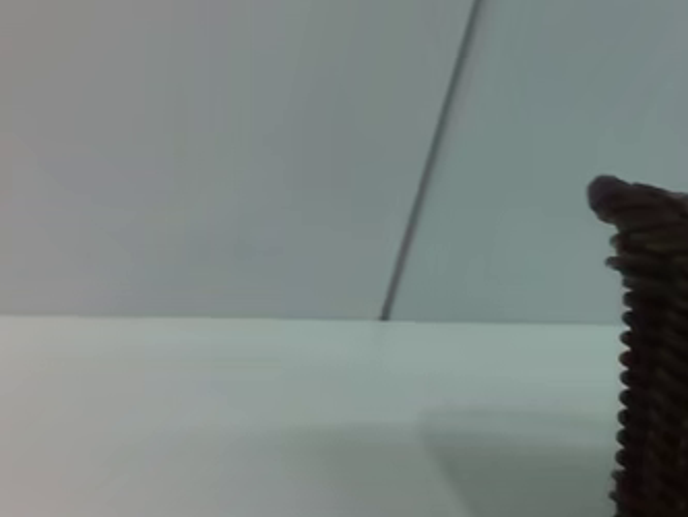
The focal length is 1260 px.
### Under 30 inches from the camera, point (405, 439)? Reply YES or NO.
YES

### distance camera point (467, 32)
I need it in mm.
Looks like 474 millimetres.

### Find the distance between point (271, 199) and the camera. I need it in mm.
About 464 millimetres.

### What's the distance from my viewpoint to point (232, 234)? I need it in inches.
Depth: 18.2 inches.

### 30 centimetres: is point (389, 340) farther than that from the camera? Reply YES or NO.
YES

